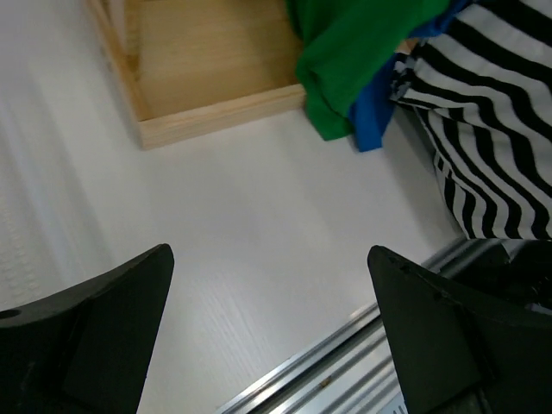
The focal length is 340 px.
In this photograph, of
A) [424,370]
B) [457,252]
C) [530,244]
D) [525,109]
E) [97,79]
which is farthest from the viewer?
[457,252]

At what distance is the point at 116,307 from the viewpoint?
96 mm

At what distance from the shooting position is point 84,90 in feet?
1.410

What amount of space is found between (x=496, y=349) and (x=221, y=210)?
0.406 meters

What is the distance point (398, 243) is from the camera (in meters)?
0.541

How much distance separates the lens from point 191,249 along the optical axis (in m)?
0.425

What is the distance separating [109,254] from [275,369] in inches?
9.72

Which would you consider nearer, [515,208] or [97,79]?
[97,79]

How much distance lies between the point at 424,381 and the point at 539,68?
1.347ft

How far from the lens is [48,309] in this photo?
7.7 centimetres

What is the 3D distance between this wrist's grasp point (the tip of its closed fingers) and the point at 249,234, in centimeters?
31.1

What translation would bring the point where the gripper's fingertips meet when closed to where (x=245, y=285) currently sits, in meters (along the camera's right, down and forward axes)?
(-0.040, 0.079, 0.289)

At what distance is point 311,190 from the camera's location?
1.674 ft

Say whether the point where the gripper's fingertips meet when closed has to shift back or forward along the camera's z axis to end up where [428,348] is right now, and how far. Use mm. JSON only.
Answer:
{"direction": "back", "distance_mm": 54}

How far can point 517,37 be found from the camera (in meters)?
0.354

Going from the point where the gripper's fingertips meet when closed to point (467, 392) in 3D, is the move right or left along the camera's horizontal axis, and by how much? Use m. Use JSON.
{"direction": "right", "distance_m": 0.046}

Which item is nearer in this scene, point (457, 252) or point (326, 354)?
point (326, 354)

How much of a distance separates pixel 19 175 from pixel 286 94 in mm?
347

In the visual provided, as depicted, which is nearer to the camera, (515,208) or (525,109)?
(525,109)

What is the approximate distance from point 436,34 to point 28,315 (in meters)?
0.405

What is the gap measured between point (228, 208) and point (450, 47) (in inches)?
13.47

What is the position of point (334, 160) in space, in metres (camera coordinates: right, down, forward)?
(0.091, -0.079, 0.539)

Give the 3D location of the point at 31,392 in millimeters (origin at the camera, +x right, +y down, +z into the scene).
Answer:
(-48, 36, 66)

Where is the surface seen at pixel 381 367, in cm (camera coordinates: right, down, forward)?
(14.9, 22.5, 47.6)

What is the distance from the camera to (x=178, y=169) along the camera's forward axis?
44.7cm

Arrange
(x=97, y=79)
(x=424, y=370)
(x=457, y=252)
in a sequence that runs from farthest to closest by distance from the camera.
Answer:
(x=457, y=252) → (x=97, y=79) → (x=424, y=370)

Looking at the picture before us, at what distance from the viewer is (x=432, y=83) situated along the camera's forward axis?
17.73 inches
